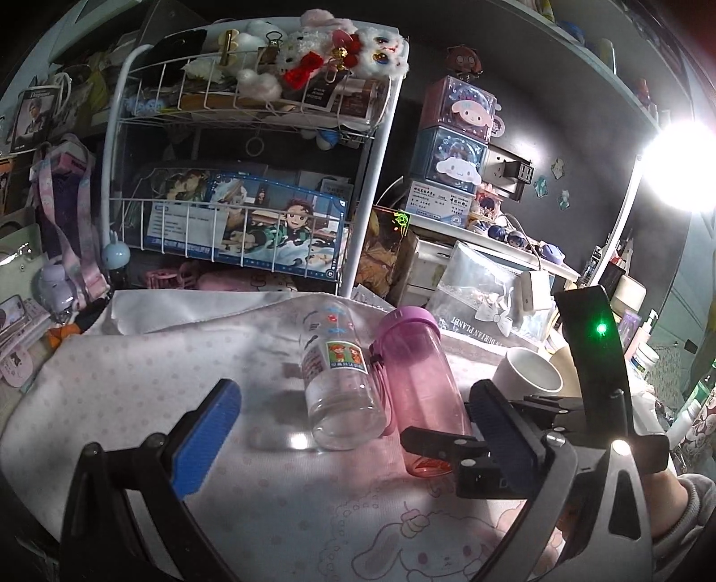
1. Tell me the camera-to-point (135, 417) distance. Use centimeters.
15.9 cm.
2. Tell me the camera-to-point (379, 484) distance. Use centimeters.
17.7 cm.
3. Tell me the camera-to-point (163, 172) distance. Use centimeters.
28.7 cm.
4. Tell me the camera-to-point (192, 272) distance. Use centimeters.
31.9 cm.
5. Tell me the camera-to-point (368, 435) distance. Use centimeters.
19.7 cm.
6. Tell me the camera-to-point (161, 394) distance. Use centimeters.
19.1 cm.
